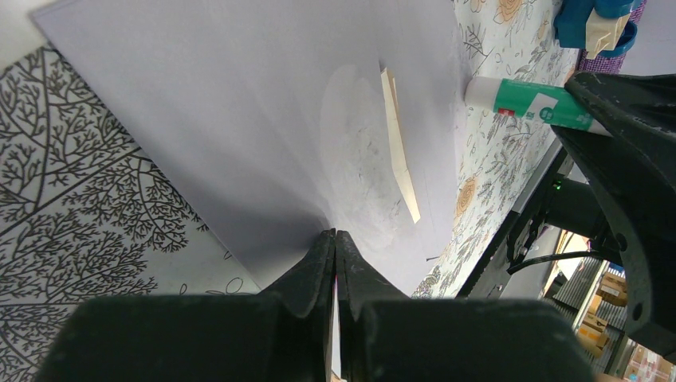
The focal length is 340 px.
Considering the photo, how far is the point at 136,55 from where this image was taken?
0.079m

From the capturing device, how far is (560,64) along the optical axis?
12.83 inches

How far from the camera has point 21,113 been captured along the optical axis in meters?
0.069

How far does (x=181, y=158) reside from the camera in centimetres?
9.5

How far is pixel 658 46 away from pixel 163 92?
27.55 inches

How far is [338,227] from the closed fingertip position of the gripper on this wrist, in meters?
0.008

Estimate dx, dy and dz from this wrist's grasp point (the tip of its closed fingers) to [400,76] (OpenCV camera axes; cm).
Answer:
(2.9, -7.2, 0.4)

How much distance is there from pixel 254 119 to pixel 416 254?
15.7 centimetres

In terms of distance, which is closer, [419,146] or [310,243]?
[310,243]

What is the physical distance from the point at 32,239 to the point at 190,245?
0.038 m

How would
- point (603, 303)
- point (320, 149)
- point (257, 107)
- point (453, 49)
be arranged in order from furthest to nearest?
point (603, 303) > point (453, 49) > point (320, 149) > point (257, 107)

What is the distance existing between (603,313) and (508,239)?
399.4 centimetres

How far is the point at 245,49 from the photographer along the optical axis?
0.321ft

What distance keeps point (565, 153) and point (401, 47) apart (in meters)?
0.397

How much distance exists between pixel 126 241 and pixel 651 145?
18.8cm

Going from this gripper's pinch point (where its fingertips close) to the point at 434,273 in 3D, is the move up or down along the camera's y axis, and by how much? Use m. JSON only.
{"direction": "down", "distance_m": 0.043}

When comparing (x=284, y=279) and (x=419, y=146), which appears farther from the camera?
(x=419, y=146)

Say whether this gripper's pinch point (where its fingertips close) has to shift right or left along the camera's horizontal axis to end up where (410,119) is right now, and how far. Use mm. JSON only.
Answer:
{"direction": "right", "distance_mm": 38}

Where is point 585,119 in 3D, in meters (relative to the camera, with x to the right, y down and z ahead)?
(0.124, -0.038, 0.171)

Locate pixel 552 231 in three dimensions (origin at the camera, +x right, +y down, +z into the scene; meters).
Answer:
(0.360, 0.062, 0.576)

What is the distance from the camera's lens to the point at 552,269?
2.465ft

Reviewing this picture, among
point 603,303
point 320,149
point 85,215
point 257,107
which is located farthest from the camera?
point 603,303

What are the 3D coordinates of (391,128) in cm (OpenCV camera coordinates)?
(2.4, -3.1, 16.0)

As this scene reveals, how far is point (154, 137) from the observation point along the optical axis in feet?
0.289

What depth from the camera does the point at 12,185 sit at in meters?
0.071

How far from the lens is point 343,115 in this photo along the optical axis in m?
0.135

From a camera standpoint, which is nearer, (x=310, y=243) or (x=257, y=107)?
(x=257, y=107)
